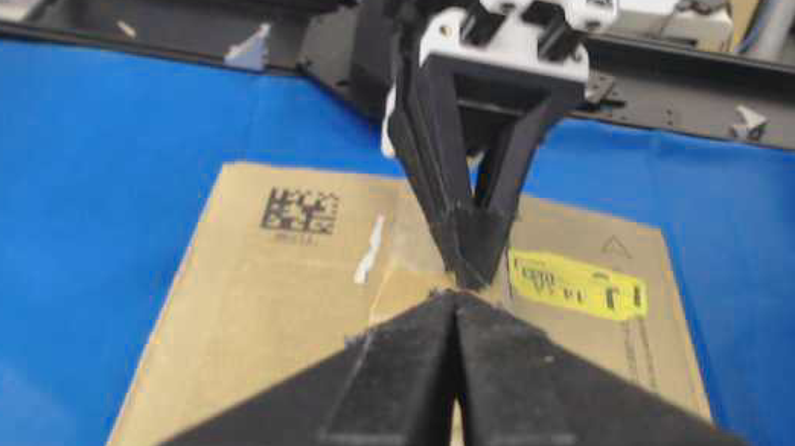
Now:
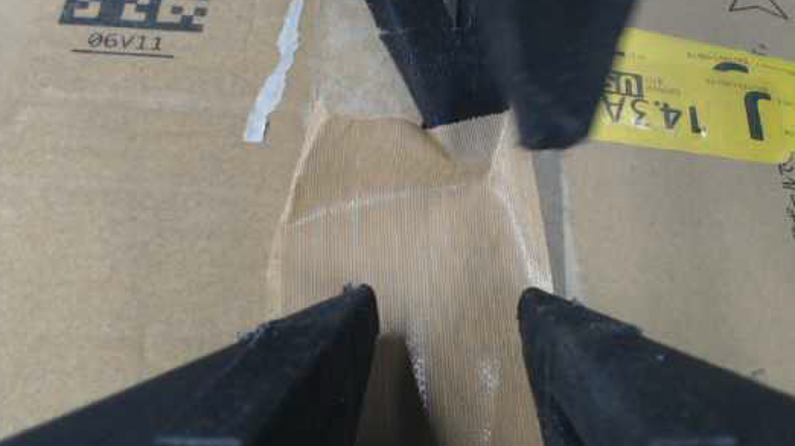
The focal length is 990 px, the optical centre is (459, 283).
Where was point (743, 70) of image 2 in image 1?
[606, 278]
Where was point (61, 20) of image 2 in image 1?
[261, 226]
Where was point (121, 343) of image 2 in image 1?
[298, 361]
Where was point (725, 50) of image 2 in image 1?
[598, 268]
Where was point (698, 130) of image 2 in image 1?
[581, 301]
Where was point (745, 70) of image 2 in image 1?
[607, 278]
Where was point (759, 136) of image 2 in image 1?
[612, 307]
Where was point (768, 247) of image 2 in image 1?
[613, 354]
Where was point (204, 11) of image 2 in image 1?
[332, 225]
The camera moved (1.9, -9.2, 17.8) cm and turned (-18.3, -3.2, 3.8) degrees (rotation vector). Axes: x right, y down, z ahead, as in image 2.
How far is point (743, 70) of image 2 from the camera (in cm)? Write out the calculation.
Match in image 1: (606, 278)
Lens distortion: small
Corrected for the turn = (606, 278) rotated by (18.3, 3.2, -3.8) degrees = (662, -64)
Disparity in y = -64 - 70 = -134 px
Pixels from centre = -64 - 283 = -347 px
Depth = (focal length · move down - pixels from centre · move ahead) / disparity = (990 · (-9.2) - (-347) · 17.8) / (-134) = (-9108 - (-6176.6)) / (-134) = -2931.4 / (-134) = 21.9 cm
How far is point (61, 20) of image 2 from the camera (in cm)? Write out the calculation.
Match in image 1: (261, 226)
Lens distortion: small
Corrected for the turn = (261, 226) rotated by (18.3, 3.2, -3.8) degrees = (292, -94)
Disparity in x = 292 - 61 = 231 px
Pixels from centre = 292 - 459 = -167 px
Depth = (focal length · move right - pixels from centre · move ahead) / disparity = (990 · 1.9 - (-167) · 17.8) / 231 = (1881 - (-2972.6)) / 231 = 4853.6 / 231 = 21.0 cm
